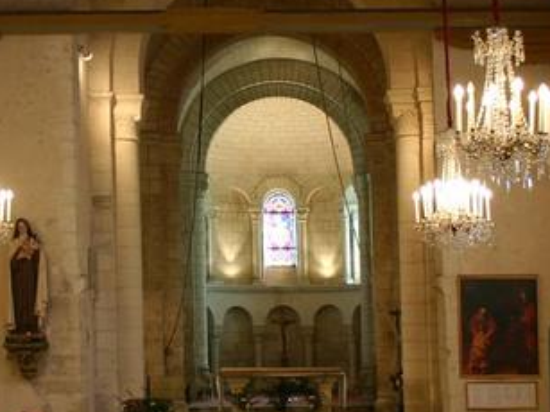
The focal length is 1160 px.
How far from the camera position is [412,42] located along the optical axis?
16918 mm

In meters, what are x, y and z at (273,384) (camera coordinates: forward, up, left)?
(24.68, -3.79, 0.04)

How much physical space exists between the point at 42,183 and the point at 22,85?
4.14 ft

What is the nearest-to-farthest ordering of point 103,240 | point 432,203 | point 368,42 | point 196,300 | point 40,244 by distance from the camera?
point 432,203 < point 40,244 < point 103,240 < point 368,42 < point 196,300

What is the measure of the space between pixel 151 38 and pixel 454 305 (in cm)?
777

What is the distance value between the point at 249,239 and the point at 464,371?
15255 millimetres

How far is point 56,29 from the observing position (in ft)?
44.8

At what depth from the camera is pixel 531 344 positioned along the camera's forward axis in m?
14.4

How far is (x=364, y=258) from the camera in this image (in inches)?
963

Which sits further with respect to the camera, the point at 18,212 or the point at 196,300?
the point at 196,300

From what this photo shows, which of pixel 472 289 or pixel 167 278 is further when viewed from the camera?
pixel 167 278

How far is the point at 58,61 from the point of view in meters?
14.3

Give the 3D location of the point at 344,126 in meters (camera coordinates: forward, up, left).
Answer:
(25.02, 1.71, -1.49)

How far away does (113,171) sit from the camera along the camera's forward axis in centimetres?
1686

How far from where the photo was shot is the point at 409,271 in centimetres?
1690

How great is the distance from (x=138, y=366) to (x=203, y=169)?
8376 mm

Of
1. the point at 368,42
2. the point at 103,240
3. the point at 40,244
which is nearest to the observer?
the point at 40,244

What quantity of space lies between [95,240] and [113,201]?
0.78 metres

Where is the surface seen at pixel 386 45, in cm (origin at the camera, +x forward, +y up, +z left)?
(1709, 234, -162)

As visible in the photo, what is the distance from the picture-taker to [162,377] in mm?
20565

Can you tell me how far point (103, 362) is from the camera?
16179 millimetres

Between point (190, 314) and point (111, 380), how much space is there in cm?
725

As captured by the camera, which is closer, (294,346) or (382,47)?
(382,47)
